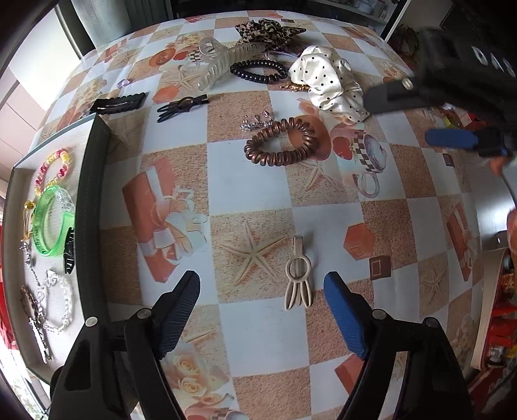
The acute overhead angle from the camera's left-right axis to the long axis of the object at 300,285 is 88 degrees.
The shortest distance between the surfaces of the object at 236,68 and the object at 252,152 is 7.0 centimeters.
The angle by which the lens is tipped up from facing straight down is 15 degrees.
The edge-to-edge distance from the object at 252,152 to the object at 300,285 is 5.4 centimeters.
